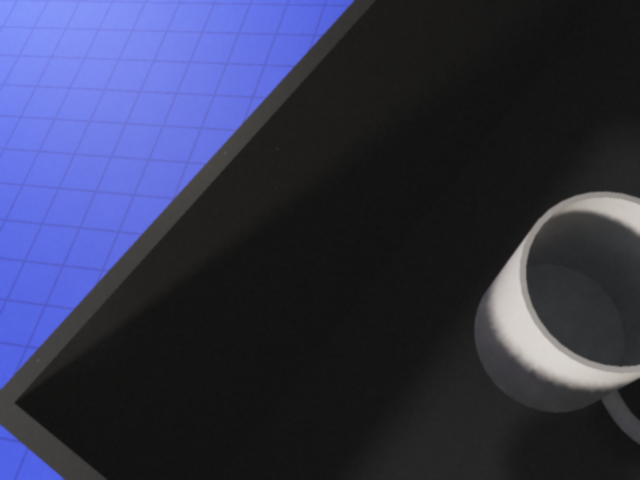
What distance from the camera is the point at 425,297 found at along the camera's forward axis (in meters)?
0.703

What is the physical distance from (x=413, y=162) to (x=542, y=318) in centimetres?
17.2

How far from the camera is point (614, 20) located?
31.58 inches

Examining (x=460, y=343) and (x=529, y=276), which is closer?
(x=529, y=276)

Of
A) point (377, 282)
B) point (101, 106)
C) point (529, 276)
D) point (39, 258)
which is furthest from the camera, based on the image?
point (101, 106)

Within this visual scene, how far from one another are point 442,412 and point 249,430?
0.431ft

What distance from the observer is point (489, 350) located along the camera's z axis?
0.533 meters

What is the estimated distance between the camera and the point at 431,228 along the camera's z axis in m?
0.734

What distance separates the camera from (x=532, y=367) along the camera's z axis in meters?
0.489

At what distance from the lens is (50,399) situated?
1.621ft

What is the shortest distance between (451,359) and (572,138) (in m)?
0.203

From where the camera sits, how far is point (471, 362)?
668 millimetres

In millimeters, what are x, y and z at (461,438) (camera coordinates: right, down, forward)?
(92, 129, 640)

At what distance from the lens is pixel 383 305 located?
70.8 cm

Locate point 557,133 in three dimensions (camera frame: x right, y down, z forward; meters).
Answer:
(0.182, -0.081, 0.754)

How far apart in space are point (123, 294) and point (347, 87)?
18.4 centimetres

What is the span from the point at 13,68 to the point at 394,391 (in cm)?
51.8

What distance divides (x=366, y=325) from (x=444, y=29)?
0.212 meters

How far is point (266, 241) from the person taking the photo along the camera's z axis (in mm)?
586

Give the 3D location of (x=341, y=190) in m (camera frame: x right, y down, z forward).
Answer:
(0.014, -0.032, 0.629)

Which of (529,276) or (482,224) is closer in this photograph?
(529,276)

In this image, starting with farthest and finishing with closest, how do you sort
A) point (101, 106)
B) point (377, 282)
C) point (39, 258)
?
point (101, 106), point (39, 258), point (377, 282)
